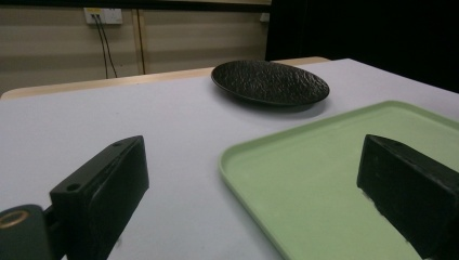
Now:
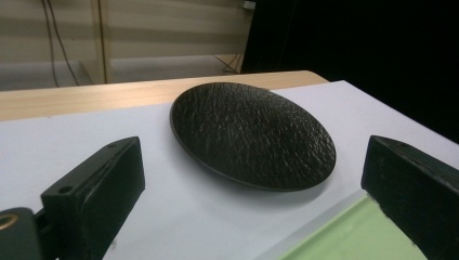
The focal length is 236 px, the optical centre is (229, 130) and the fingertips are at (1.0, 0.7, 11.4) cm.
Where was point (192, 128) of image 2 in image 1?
[226, 83]
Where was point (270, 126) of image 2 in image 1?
[281, 82]
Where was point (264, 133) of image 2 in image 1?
[277, 86]
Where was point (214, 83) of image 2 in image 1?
[239, 61]
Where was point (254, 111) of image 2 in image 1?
[270, 75]
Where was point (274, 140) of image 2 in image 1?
[284, 89]
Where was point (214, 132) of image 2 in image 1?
[241, 86]
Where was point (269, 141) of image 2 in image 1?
[280, 89]
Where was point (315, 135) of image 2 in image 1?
[315, 84]
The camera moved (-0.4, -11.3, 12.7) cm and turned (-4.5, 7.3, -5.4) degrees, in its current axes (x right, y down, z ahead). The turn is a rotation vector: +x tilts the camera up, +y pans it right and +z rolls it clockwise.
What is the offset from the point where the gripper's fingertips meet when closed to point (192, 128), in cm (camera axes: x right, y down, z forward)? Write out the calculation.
Match in image 1: (226, 83)
Lens distortion: small
Without the rotation = (226, 83) rotated by (4.5, -7.3, 5.4) degrees = (201, 61)
Parallax in y = 61 - 128 = -67 px
Pixels from centre = 61 - 130 = -69 px
Depth = (focal length × move down - pixels from centre × move ahead) / parallax = (236 × (-11.3) - (-69) × 12.7) / (-67) = (-2666.8 - (-876.3)) / (-67) = -1790.5 / (-67) = 26.7 cm
Right of the camera = (x - centre x) × depth / focal length = (192 - 229) × 26.7 / 236 = -4.2 cm
Down from the camera = (y - centre y) × depth / focal length = (128 - 130) × 26.7 / 236 = -0.2 cm
From the fingertips = (right, down, depth) - fingertips = (-4.2, -0.2, 26.7) - (1.0, 0.7, 11.4) = (-5.2, -0.9, 15.3) cm
Would closing now pinch that exact spot? no
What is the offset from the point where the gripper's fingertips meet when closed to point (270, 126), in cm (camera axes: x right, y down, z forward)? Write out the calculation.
Match in image 1: (281, 82)
Lens distortion: small
Without the rotation = (281, 82) rotated by (4.5, -7.3, 5.4) degrees = (256, 67)
Parallax in y = 67 - 126 = -59 px
Pixels from centre = 67 - 130 = -63 px
Depth = (focal length × move down - pixels from centre × move ahead) / parallax = (236 × (-11.3) - (-63) × 12.7) / (-59) = (-2666.8 - (-800.1)) / (-59) = -1866.7 / (-59) = 31.6 cm
Right of the camera = (x - centre x) × depth / focal length = (270 - 229) × 31.6 / 236 = 5.5 cm
Down from the camera = (y - centre y) × depth / focal length = (126 - 130) × 31.6 / 236 = -0.5 cm
From the fingertips = (right, down, depth) - fingertips = (5.5, -0.5, 31.6) - (1.0, 0.7, 11.4) = (4.5, -1.2, 20.2) cm
Would closing now pinch that exact spot? no
